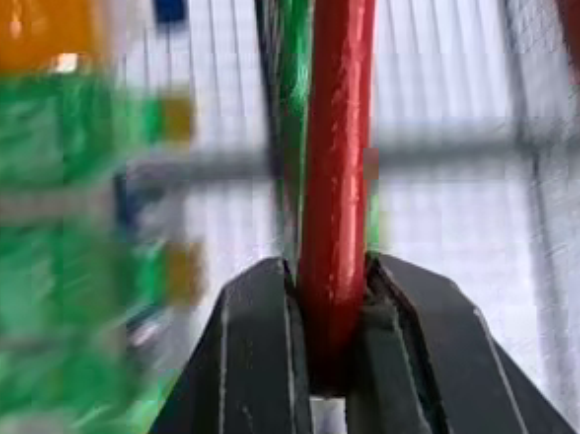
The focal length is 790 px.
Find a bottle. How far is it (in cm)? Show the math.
Position in the image: (44, 131)
Opposite edges: (22, 75), (27, 191)
Apparent size = sqrt((27 - 22)**2 + (191 - 75)**2) = 116 px
True size ~ 5.9 cm
Distance from the camera = focal length * true size / apparent size = 790 * 5.9 / 116 = 40.2 cm
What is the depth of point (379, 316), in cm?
8.0
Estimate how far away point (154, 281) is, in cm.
38.5
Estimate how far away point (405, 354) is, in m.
0.074
